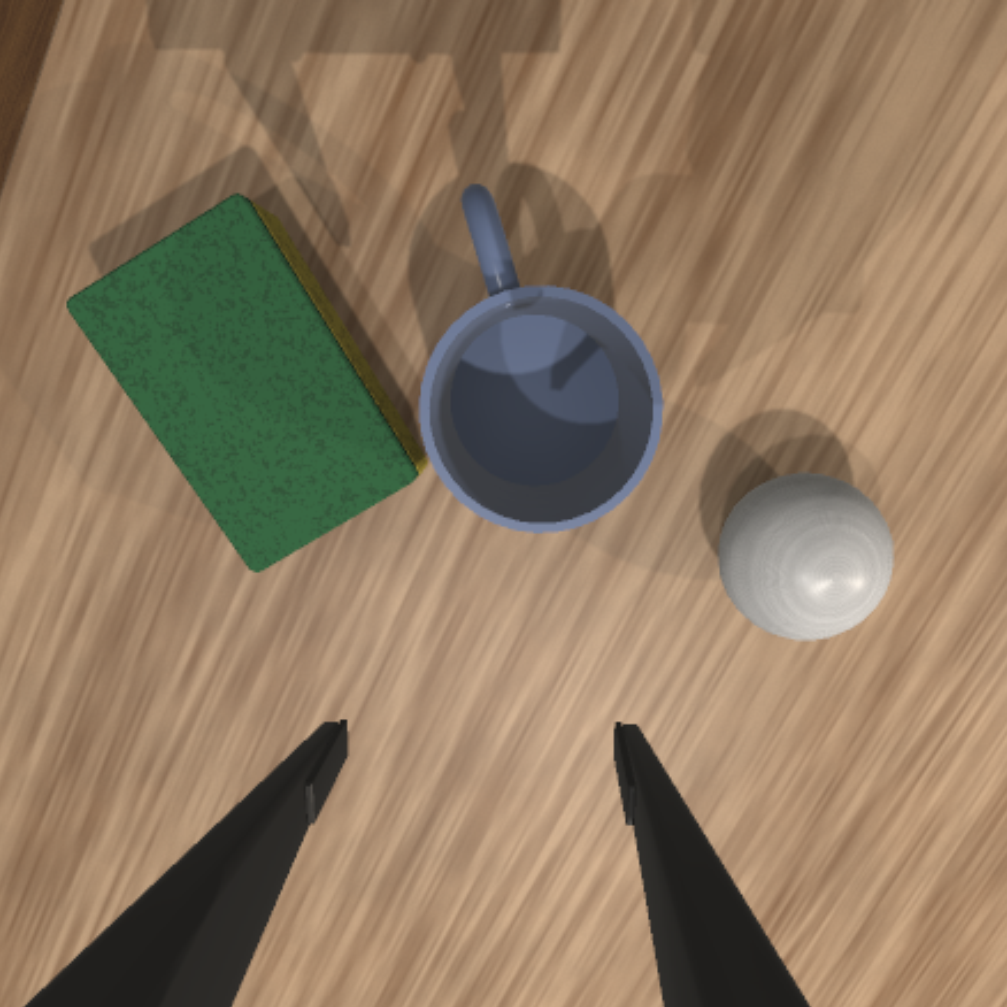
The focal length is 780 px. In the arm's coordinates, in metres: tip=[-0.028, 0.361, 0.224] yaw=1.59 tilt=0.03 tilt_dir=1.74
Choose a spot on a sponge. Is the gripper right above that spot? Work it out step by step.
Sponge: at (249, 380)
Going straight down, the gripper lands at: (499, 529)
Gap right in the image ≈ -0.084 m
Gap up in the image ≈ 0.060 m
Image right, in the arm's axes = (cos(yaw), sin(yaw)) = (cos(1.59), sin(1.59)) = (-0.019, 1.000)
Image up, in the arm's axes = (-sin(yaw), cos(yaw)) = (-1.000, -0.019)
Move = gap right · image right + gap up · image up = -0.084 · (-0.019, 1.000) + 0.060 · (-1.000, -0.019) = (-0.058, -0.085) m
New position = tip + move = (-0.028, 0.361) + (-0.058, -0.085) = (-0.086, 0.276) m
Distance to move = √((-0.058)² + (-0.085)²) = 0.103 m
Lined up (within 0.02 m)? 0.103 ≥ 0.02, so no
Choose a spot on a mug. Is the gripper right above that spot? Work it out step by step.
Mug: at (536, 396)
Going straight down, the gripper lands at: (499, 529)
Gap right in the image ≈ 0.015 m
Gap up in the image ≈ 0.054 m
Image right, in the arm's axes = (cos(yaw), sin(yaw)) = (cos(1.59), sin(1.59)) = (-0.019, 1.000)
Image up, in the arm's axes = (-sin(yaw), cos(yaw)) = (-1.000, -0.019)
Move = gap right · image right + gap up · image up = 0.015 · (-0.019, 1.000) + 0.054 · (-1.000, -0.019) = (-0.054, 0.014) m
New position = tip + move = (-0.028, 0.361) + (-0.054, 0.014) = (-0.082, 0.375) m
Distance to move = √((-0.054)² + 0.014²) = 0.056 m
Lined up (within 0.02 m)? 0.056 ≥ 0.02, so no
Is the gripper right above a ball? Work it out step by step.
Ball: at (805, 557)
Going straight down, the gripper lands at: (499, 529)
Gap right in the image ≈ 0.106 m
Gap up in the image ≈ 0.003 m
Image right, in the arm's axes = (cos(yaw), sin(yaw)) = (cos(1.59), sin(1.59)) = (-0.019, 1.000)
Image up, in the arm's axes = (-sin(yaw), cos(yaw)) = (-1.000, -0.019)
Move = gap right · image right + gap up · image up = 0.106 · (-0.019, 1.000) + 0.003 · (-1.000, -0.019) = (-0.005, 0.106) m
New position = tip + move = (-0.028, 0.361) + (-0.005, 0.106) = (-0.033, 0.467) m
Distance to move = √((-0.005)² + 0.106²) = 0.106 m
Lined up (within 0.02 m)? 0.106 ≥ 0.02, so no
